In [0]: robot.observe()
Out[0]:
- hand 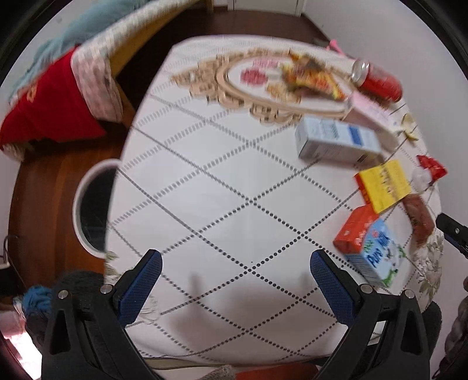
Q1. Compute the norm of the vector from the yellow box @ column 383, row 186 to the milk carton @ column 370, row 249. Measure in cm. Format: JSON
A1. {"value_cm": 9.2}

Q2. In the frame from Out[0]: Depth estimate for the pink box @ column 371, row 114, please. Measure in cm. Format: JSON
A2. {"value_cm": 17.3}

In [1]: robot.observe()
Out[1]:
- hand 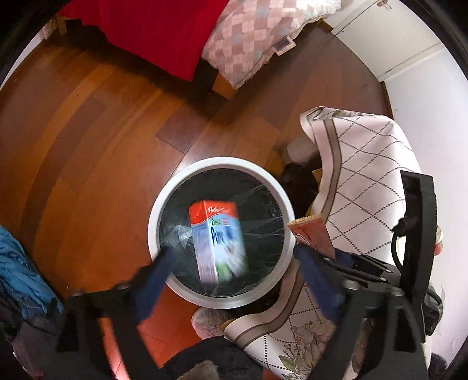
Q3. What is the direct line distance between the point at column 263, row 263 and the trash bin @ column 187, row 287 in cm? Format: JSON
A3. {"value_cm": 14.9}

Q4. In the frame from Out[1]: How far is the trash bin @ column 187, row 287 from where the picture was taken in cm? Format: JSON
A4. {"value_cm": 24.9}

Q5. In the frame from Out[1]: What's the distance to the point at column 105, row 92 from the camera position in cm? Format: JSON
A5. {"value_cm": 44.3}

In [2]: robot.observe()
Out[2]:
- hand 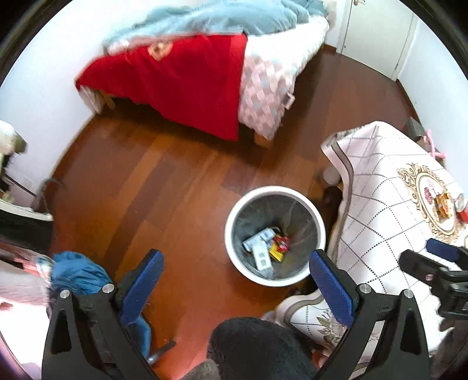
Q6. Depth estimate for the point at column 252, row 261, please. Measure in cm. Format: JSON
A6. {"value_cm": 57.7}

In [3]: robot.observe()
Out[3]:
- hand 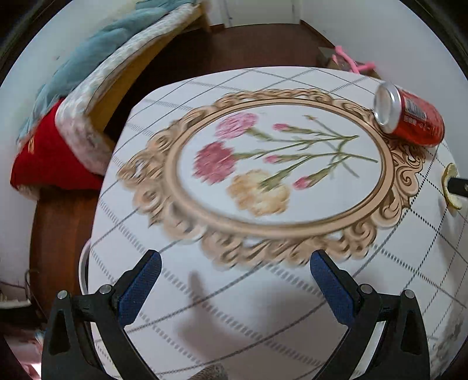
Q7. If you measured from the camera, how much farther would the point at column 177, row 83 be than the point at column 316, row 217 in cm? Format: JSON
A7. {"value_cm": 11.3}

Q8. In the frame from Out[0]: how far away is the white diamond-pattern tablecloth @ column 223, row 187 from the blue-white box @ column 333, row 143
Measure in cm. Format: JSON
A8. {"value_cm": 12.4}

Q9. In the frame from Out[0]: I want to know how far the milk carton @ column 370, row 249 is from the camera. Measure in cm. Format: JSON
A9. {"value_cm": 13.0}

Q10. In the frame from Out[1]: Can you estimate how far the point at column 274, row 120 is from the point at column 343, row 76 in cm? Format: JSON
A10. {"value_cm": 98.7}

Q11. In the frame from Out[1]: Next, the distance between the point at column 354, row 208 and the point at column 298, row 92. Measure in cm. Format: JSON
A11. {"value_cm": 73.0}

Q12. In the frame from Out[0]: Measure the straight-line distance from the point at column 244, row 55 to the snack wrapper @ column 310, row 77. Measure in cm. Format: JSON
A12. {"value_cm": 12.6}

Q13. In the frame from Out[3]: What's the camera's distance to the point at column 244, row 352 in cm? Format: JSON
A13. {"value_cm": 10.6}

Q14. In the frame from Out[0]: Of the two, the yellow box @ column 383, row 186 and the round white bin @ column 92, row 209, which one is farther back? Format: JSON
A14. {"value": "round white bin"}

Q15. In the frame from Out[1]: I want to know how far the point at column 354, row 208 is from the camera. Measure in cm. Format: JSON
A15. {"value_cm": 26.2}

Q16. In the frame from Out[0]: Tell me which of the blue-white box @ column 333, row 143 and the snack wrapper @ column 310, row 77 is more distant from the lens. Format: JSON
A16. {"value": "snack wrapper"}

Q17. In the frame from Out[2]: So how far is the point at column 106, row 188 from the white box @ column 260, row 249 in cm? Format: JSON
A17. {"value_cm": 86.2}

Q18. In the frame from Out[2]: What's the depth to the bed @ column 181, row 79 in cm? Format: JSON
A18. {"value_cm": 57.5}

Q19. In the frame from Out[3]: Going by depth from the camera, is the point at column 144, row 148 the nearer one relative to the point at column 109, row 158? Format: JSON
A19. {"value": true}

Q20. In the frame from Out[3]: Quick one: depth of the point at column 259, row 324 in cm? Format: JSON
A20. {"value_cm": 11.5}

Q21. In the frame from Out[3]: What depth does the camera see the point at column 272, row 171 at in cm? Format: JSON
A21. {"value_cm": 15.9}

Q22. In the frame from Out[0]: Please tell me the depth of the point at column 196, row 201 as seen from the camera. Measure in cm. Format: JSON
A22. {"value_cm": 17.7}

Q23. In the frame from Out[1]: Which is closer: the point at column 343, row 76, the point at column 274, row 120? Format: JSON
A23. {"value": "point at column 274, row 120"}

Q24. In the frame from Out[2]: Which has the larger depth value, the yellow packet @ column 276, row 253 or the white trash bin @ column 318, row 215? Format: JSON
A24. {"value": "yellow packet"}

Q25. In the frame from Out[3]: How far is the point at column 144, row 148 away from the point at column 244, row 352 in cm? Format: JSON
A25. {"value_cm": 24.7}

